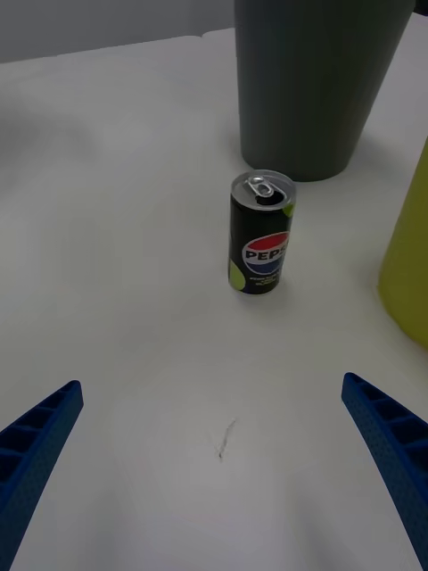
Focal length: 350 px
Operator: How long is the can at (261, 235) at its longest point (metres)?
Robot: Approximately 0.111 metres
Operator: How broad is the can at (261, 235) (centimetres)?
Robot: Approximately 4.9 centimetres
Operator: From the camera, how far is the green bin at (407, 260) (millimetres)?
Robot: Approximately 279 millimetres
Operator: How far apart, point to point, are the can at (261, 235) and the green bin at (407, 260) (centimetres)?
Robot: Approximately 12.0 centimetres
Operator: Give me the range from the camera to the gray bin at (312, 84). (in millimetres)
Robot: Approximately 358 millimetres
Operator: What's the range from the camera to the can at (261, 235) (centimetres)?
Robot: Approximately 27.5 centimetres
